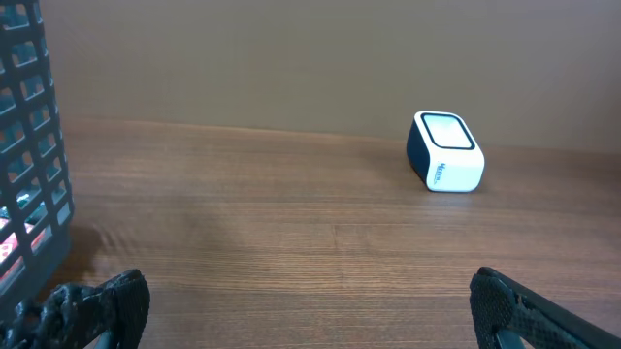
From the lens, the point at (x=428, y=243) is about three hundred fifty millimetres away.
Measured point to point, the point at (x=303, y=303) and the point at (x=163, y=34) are four hundred ninety-six millimetres apart.
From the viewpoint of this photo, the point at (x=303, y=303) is two hundred seventy millimetres away.
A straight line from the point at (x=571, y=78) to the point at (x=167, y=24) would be seven hundred fifty millimetres long.
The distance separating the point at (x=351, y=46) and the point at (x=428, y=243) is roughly three hundred sixty-nine millimetres.
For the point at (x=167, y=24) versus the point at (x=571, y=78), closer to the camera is the point at (x=167, y=24).
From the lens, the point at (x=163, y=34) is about five hundred twenty-seven millimetres away.
